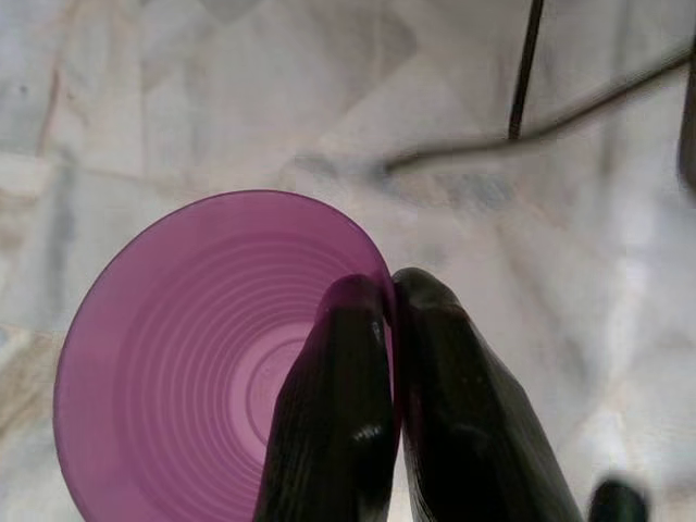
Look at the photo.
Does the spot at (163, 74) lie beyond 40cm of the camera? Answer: yes
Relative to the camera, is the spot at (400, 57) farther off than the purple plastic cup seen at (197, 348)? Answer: yes
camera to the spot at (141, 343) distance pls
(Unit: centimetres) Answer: That's 12.0cm.
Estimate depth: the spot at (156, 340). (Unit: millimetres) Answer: That's 124mm.
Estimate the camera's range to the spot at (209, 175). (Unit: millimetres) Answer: It's 821mm away.
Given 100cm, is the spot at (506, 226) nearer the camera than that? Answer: yes
